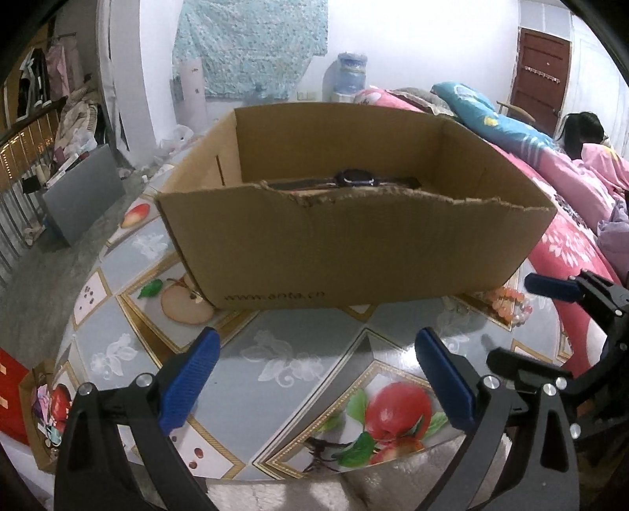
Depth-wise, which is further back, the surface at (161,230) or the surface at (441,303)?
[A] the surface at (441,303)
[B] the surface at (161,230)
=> B
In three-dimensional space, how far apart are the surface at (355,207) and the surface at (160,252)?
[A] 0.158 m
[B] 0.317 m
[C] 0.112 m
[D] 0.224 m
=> D
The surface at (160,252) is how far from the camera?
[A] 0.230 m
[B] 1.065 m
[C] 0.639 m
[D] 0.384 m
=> A
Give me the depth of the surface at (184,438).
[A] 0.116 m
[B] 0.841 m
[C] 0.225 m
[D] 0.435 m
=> A
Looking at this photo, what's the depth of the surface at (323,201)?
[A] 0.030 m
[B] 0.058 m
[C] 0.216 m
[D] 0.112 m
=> D
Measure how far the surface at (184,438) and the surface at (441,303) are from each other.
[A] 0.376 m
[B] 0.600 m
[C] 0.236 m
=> C
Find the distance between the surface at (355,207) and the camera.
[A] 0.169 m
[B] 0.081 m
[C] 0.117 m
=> C
